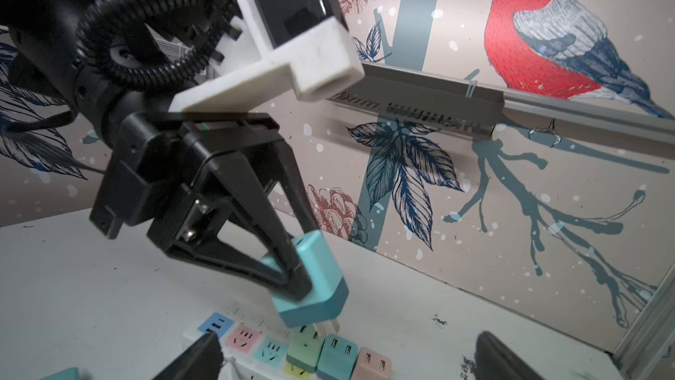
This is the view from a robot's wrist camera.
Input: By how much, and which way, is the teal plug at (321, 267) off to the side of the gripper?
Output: 0.5 in to the left
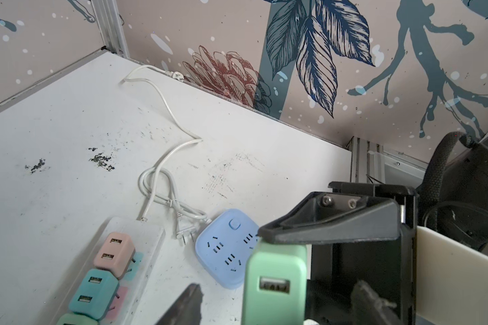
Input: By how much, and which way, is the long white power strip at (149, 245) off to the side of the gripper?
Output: 7.2 in to the left
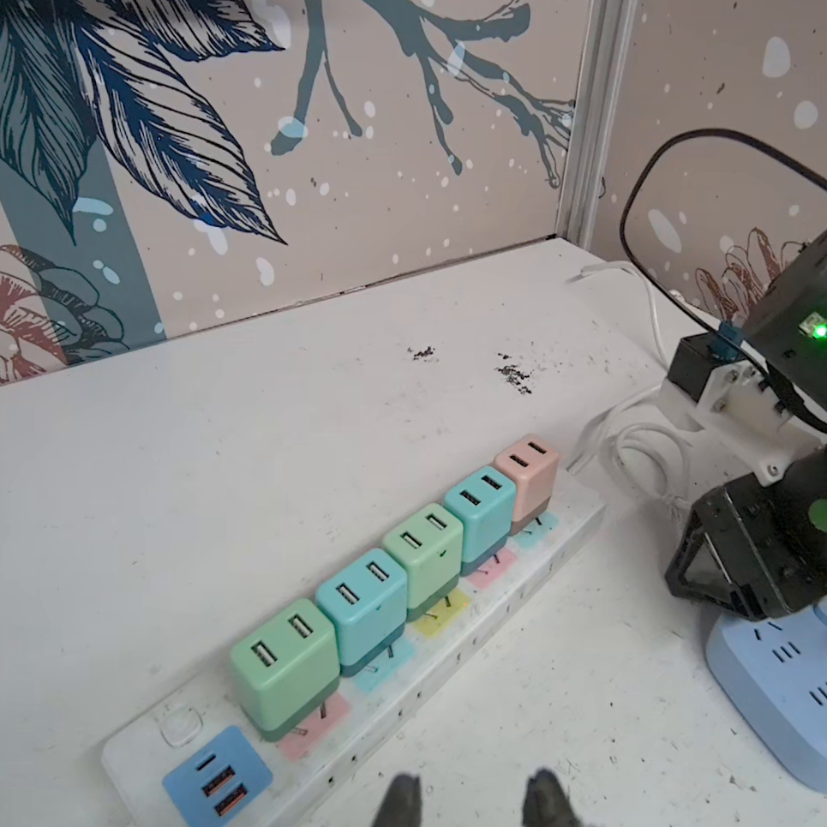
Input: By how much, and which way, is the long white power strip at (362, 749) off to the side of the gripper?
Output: 1.9 in to the left
